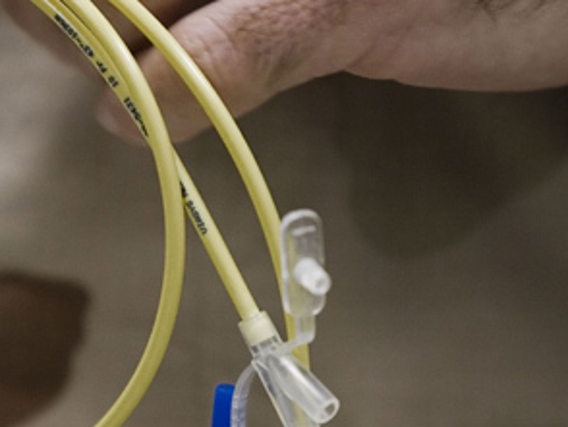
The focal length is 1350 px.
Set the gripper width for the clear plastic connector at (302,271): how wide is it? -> About 0.8cm
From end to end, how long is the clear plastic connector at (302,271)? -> About 2.5cm
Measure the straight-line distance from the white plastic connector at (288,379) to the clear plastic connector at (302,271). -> About 2.3cm
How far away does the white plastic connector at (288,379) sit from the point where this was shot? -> About 26.5cm
